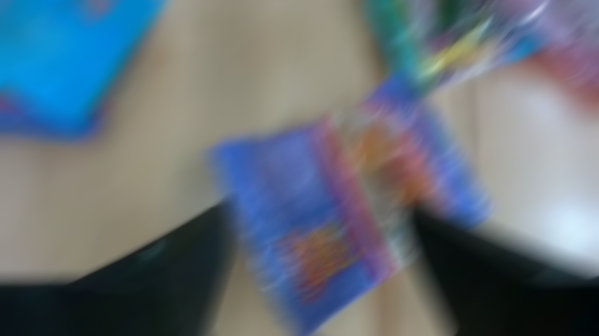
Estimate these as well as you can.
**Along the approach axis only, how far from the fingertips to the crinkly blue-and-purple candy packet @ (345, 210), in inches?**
0.4 inches

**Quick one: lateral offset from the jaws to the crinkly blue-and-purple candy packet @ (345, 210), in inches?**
right: 0.3 inches

